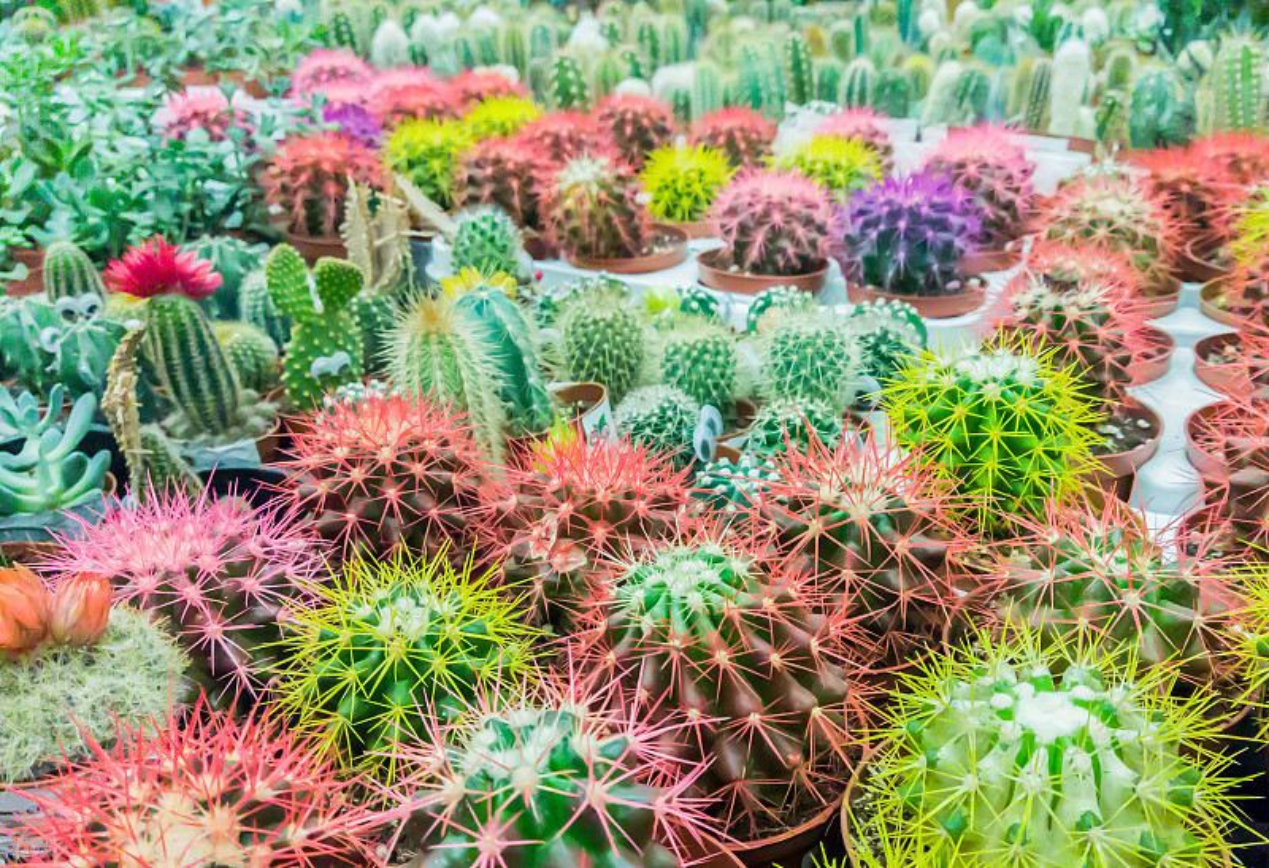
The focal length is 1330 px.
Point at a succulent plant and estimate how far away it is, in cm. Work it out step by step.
Pixel: (732, 675)
Edge pixels: (646, 557), (827, 805)
Span in the image = sqrt((827 - 646)^2 + (805 - 557)^2) = 307 px
Physical span ≈ 9.8 cm
Depth = focal length * physical span / span in the image = 1330 * 9.8 / 307 = 42.5 cm
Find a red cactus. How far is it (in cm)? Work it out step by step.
Pixel: (200, 575)
Edge pixels: (76, 527), (283, 610)
Span in the image = sqrt((283 - 76)^2 + (610 - 527)^2) = 223 px
Physical span ≈ 8.1 cm
Depth = focal length * physical span / span in the image = 1330 * 8.1 / 223 = 48.3 cm
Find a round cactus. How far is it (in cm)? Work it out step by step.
Pixel: (995, 429)
Edge pixels: (895, 375), (1082, 475)
Span in the image = sqrt((1082 - 895)^2 + (475 - 375)^2) = 212 px
Physical span ≈ 8.5 cm
Depth = focal length * physical span / span in the image = 1330 * 8.5 / 212 = 53.3 cm
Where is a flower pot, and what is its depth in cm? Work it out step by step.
Pixel: (752, 281)
Edge pixels: (697, 270), (822, 284)
Span in the image = sqrt((822 - 697)^2 + (284 - 270)^2) = 126 px
Physical span ≈ 8.8 cm
Depth = focal length * physical span / span in the image = 1330 * 8.8 / 126 = 92.9 cm
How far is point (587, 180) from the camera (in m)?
0.96
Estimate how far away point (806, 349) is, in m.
0.69
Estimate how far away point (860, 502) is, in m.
0.47
